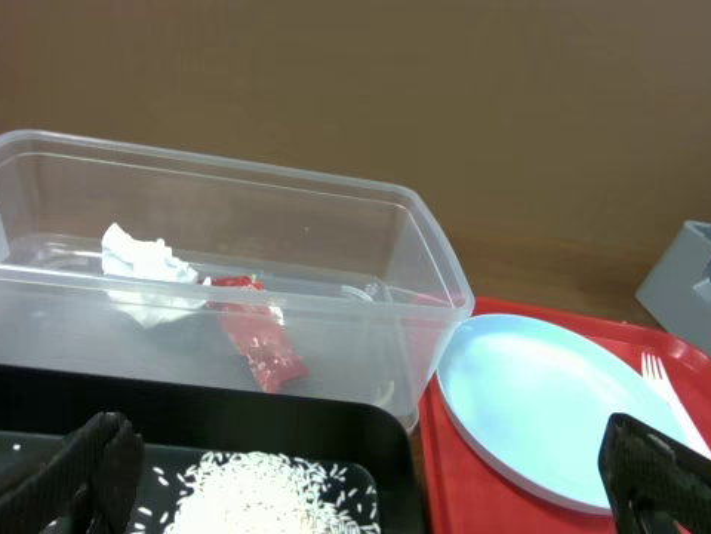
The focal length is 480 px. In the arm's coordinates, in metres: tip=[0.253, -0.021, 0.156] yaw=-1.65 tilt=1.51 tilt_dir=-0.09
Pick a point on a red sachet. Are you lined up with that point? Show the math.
Red sachet: at (254, 324)
Where the gripper would land, going straight down: below the picture
Error right in the picture ~ -0.044 m
Error up in the picture ~ 0.138 m
Picture right, in the arm's axes = (cos(yaw), sin(yaw)) = (cos(-1.65), sin(-1.65)) = (-0.079, -0.997)
Picture up, in the arm's axes = (-sin(yaw), cos(yaw)) = (0.997, -0.079)
Move = error right * picture right + error up * picture up = -0.044 * (-0.079, -0.997) + 0.138 * (0.997, -0.079) = (0.141, 0.033) m
Goal = tip + move = (0.253, -0.021) + (0.141, 0.033) = (0.394, 0.012) m
Length of the move = sqrt(0.141**2 + 0.033**2) = 0.145 m
Lined up (within 0.02 m)? 0.145 >= 0.02, so no
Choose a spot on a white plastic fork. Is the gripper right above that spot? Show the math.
White plastic fork: at (652, 365)
Where the gripper would land, going straight down: below the picture
Error right in the picture ~ 0.295 m
Error up in the picture ~ 0.268 m
Picture right, in the arm's axes = (cos(yaw), sin(yaw)) = (cos(-1.65), sin(-1.65)) = (-0.079, -0.997)
Picture up, in the arm's axes = (-sin(yaw), cos(yaw)) = (0.997, -0.079)
Move = error right * picture right + error up * picture up = 0.295 * (-0.079, -0.997) + 0.268 * (0.997, -0.079) = (0.244, -0.315) m
Goal = tip + move = (0.253, -0.021) + (0.244, -0.315) = (0.497, -0.336) m
Length of the move = sqrt(0.244**2 + (-0.315)**2) = 0.398 m
Lined up (within 0.02 m)? 0.398 >= 0.02, so no
